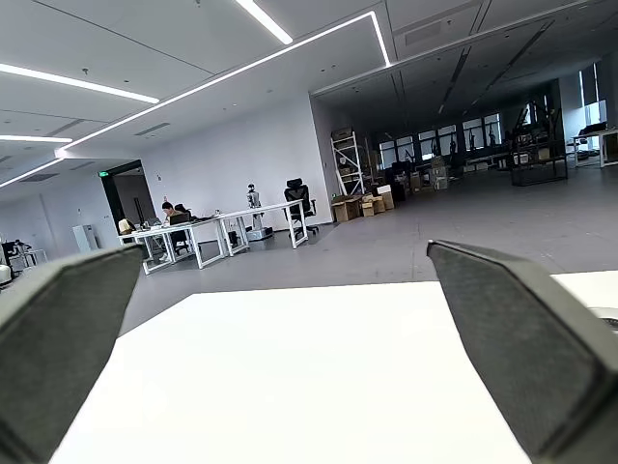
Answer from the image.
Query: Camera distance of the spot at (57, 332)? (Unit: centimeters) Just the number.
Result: 6.5
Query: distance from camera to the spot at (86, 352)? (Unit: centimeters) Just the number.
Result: 7.3
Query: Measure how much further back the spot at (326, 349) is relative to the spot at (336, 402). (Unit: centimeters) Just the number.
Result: 11.0
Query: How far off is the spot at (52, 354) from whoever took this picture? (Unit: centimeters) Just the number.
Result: 6.4
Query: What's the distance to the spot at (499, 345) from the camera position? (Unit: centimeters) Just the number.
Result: 6.6
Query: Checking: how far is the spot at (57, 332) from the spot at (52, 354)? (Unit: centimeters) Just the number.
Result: 0.5
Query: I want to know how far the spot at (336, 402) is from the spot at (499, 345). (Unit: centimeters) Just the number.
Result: 27.6
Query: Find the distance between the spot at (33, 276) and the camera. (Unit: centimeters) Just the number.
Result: 6.5
